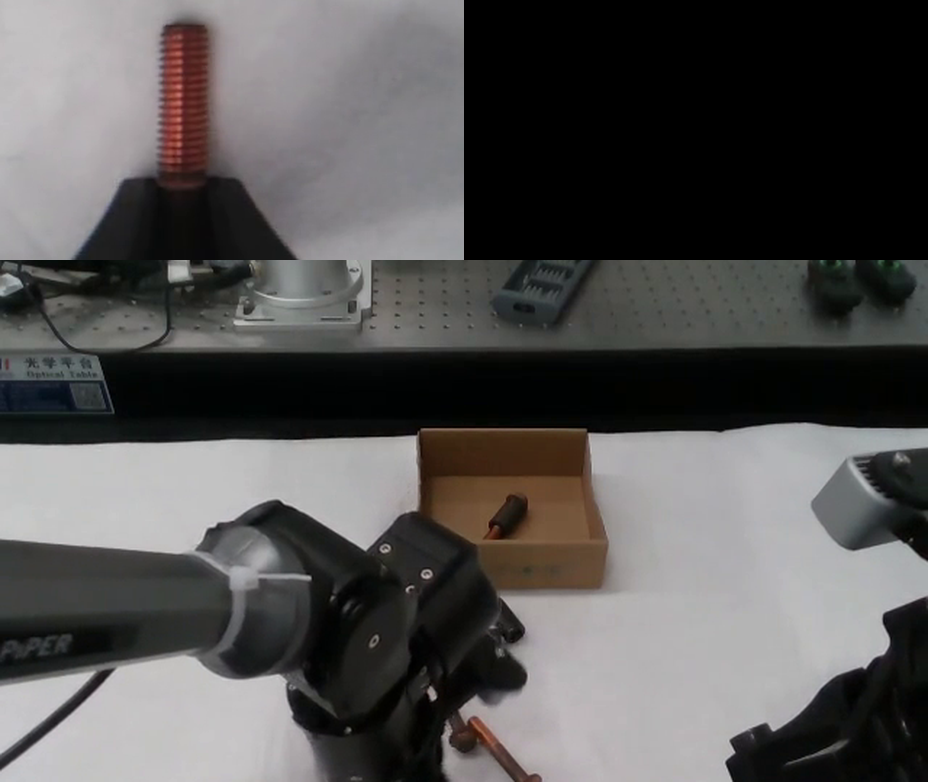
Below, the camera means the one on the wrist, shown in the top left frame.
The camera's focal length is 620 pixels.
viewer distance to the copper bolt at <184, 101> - 11.1cm
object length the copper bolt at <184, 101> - 2.8cm
